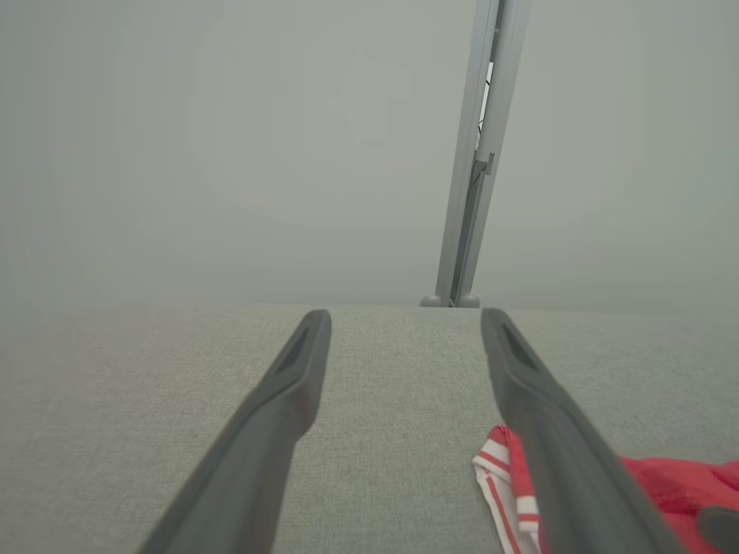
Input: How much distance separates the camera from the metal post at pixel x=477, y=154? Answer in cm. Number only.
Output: 62.8
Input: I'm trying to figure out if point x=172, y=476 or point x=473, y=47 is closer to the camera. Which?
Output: point x=172, y=476
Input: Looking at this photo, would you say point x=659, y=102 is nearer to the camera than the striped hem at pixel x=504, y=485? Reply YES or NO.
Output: NO
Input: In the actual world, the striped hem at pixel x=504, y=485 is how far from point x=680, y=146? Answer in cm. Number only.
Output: 70.4
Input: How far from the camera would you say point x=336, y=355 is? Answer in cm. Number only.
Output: 32.5
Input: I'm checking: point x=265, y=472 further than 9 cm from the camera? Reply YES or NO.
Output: NO
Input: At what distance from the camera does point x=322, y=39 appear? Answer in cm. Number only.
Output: 56.1
